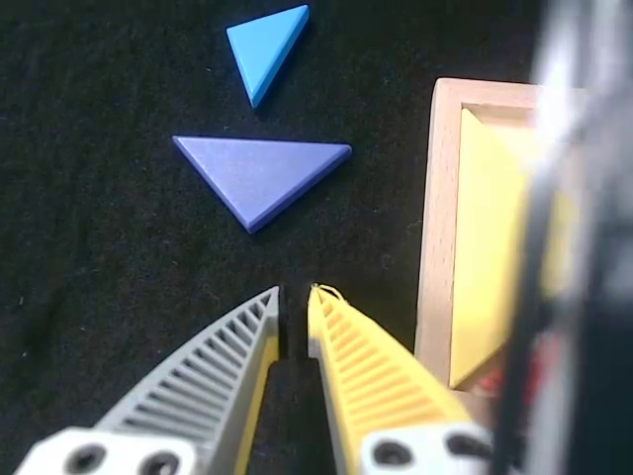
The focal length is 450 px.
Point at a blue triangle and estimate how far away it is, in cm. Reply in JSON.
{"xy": [258, 177], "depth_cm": 15.6}
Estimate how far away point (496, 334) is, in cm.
14.0
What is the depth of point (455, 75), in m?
0.17
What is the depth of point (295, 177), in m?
0.16
